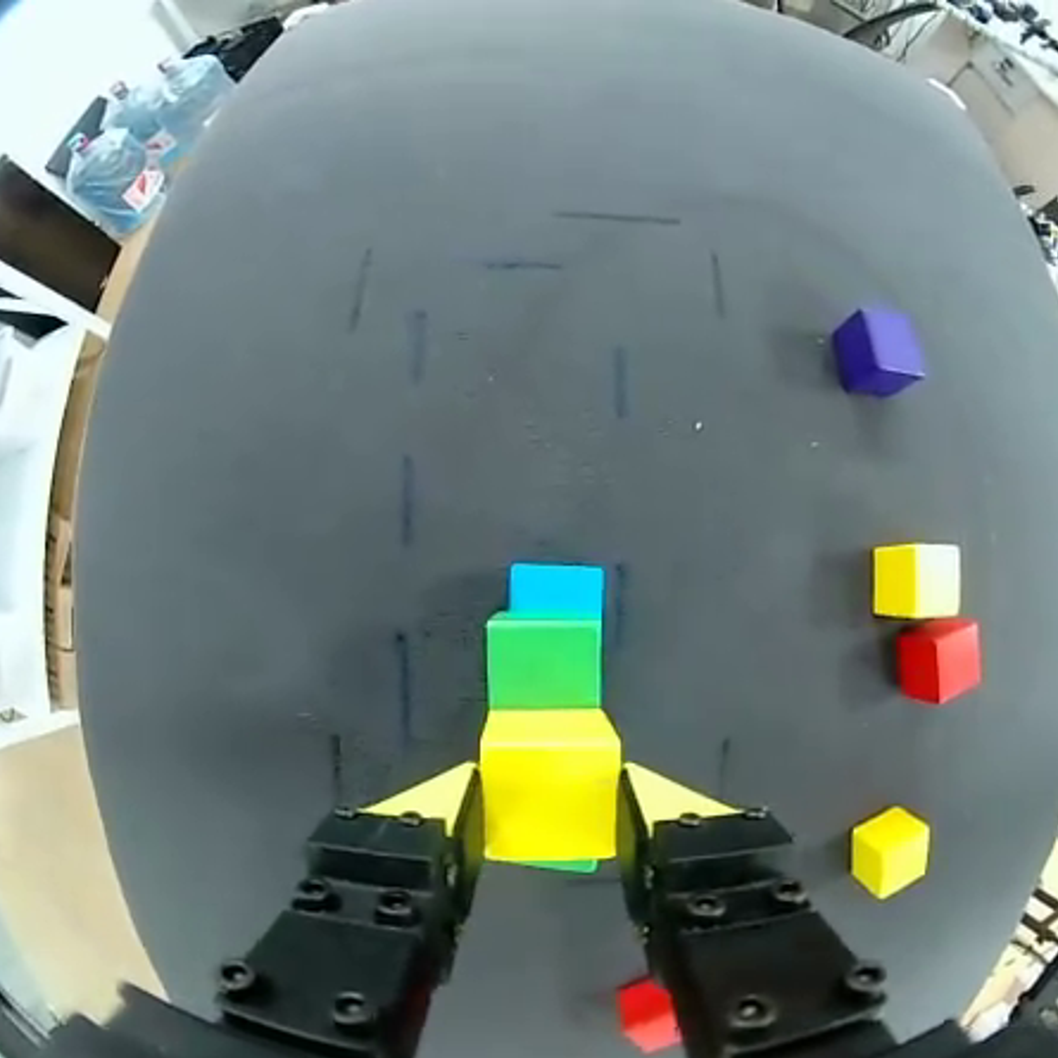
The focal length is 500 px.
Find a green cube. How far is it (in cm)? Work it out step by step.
Position in the image: (543, 659)
Endpoints: (488, 662), (600, 662)
Span in pixels = 600 - 488 = 112 px
Physical span ≈ 3.0 cm
Distance = focal length × physical span / span in pixels = 500 × 3.0 / 112 = 13.4 cm
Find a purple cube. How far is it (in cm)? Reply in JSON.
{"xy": [876, 345], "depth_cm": 16.0}
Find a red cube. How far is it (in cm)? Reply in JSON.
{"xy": [935, 652], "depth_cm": 16.3}
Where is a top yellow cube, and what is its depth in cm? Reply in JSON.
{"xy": [914, 576], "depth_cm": 16.2}
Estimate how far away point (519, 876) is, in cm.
19.2
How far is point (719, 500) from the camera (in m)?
0.191
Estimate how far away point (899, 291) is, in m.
0.191
